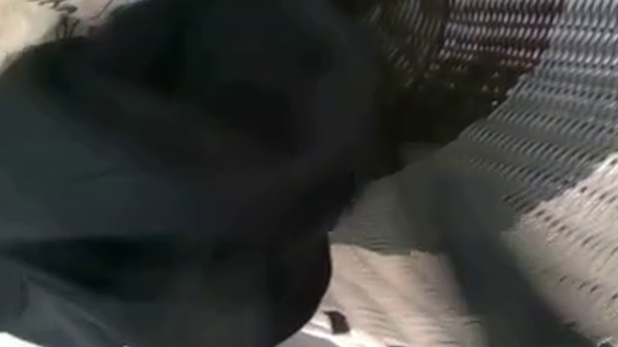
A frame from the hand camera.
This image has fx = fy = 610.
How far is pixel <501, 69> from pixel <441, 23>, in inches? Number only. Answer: 3.7
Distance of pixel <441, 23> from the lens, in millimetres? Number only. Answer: 642
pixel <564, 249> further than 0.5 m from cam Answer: No
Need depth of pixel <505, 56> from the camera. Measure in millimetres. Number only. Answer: 587
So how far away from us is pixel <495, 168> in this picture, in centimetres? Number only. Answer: 47.3
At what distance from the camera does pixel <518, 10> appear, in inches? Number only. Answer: 23.4
